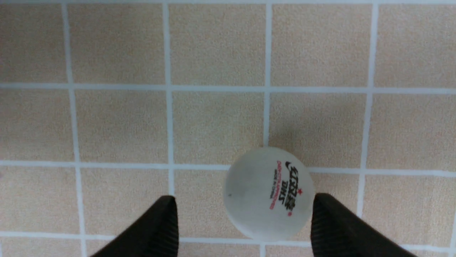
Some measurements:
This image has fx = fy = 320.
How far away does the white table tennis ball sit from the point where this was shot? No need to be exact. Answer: 123 millimetres
